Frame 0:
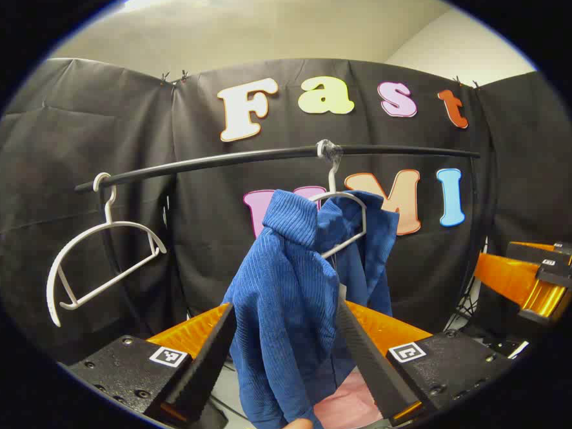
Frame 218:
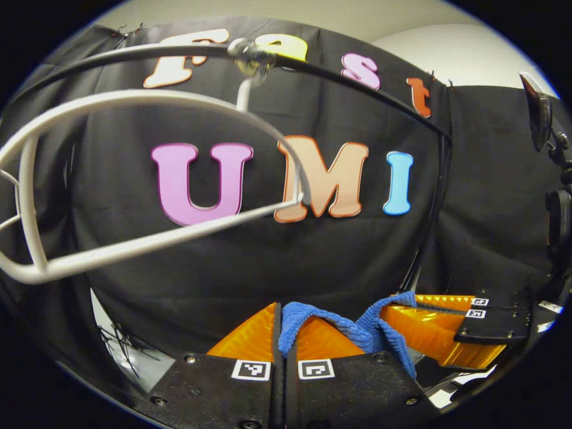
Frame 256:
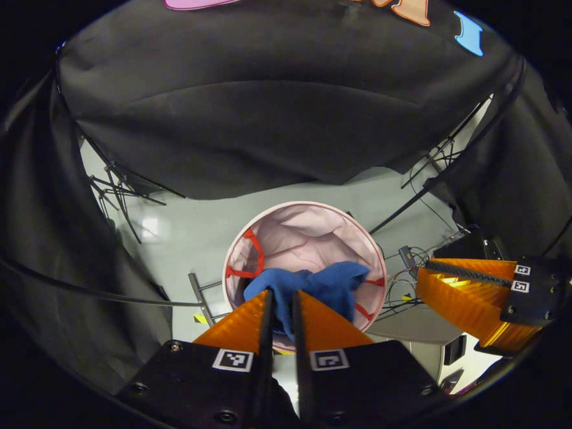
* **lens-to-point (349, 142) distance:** 25.8 inches
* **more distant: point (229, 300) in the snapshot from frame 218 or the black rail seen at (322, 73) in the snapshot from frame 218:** point (229, 300) in the snapshot from frame 218
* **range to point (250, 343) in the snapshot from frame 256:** 3.3 inches
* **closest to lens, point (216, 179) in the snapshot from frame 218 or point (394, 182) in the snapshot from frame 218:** point (216, 179) in the snapshot from frame 218
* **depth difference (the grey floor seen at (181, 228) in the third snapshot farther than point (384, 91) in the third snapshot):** 17.8 inches
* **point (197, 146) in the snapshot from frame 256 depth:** 23.2 inches
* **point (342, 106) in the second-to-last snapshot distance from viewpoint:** 23.3 inches
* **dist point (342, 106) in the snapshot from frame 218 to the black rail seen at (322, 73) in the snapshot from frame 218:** 20.5 inches
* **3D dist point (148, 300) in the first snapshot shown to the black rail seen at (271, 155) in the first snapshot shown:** 26.8 inches
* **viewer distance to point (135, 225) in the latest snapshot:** 34.3 inches
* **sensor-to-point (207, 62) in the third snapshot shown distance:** 12.7 inches
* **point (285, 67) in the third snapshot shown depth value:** 14.7 inches
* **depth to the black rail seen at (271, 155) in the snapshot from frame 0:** 10.8 inches
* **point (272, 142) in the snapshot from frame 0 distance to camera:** 28.9 inches
